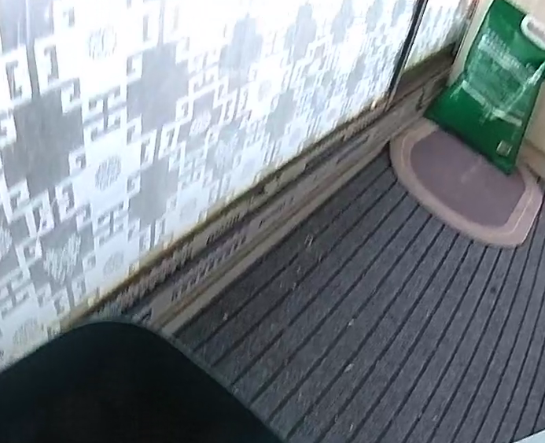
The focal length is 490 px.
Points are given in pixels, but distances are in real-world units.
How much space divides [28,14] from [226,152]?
31.3cm

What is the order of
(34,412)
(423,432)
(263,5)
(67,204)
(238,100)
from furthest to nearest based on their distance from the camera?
(423,432), (238,100), (263,5), (67,204), (34,412)

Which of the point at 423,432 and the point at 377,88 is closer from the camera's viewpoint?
the point at 423,432

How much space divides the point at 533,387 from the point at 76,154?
0.771 meters

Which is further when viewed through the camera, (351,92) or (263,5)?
(351,92)

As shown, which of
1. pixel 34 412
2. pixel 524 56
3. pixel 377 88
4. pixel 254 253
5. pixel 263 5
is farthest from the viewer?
pixel 524 56

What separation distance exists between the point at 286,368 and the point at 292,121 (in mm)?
327

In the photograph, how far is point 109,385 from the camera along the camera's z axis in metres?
0.329

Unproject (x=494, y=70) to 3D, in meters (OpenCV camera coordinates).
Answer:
(0.574, -0.411, 1.104)

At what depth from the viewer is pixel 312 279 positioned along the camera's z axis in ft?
2.431

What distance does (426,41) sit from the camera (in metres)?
1.147

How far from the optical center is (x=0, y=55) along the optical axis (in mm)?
229

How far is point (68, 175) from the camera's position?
333 millimetres

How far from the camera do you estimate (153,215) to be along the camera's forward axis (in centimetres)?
46.9

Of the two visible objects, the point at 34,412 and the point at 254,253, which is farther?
the point at 254,253

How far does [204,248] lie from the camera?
59.2cm

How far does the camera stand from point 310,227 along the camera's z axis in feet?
2.699

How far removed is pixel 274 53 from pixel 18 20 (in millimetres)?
307

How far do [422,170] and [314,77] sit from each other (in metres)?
0.522

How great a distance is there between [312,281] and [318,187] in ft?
0.566

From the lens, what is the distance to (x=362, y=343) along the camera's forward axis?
2.228 ft

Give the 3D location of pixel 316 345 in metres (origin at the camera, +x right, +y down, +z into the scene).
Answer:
(0.064, 0.169, 0.657)

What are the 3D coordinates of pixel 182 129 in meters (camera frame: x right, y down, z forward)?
(-0.077, -0.085, 0.427)
